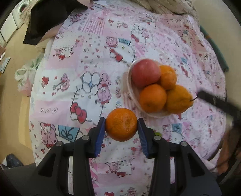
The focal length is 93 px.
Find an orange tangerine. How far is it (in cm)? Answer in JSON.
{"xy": [121, 124], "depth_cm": 10.4}
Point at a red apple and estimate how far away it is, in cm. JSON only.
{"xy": [145, 73], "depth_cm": 21.1}
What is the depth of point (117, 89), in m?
0.249
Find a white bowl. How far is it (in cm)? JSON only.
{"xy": [132, 96], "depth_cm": 23.2}
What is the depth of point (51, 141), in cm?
14.9
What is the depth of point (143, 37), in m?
0.360
